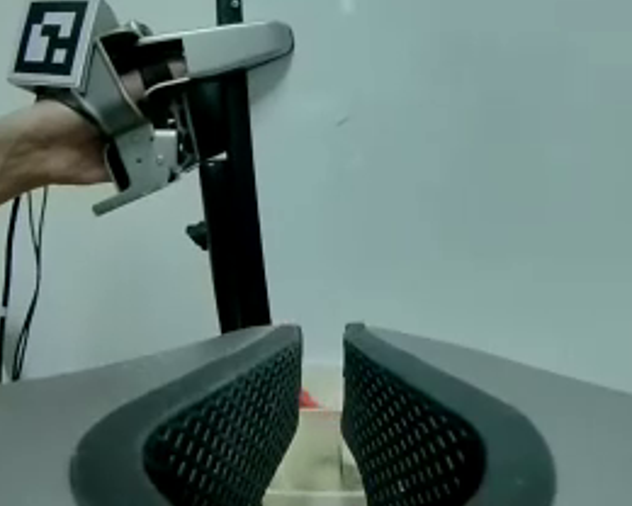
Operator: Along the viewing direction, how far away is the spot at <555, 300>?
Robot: 275 millimetres
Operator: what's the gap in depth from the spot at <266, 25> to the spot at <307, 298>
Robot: 73 millimetres
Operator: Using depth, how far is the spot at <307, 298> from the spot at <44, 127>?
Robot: 219 millimetres
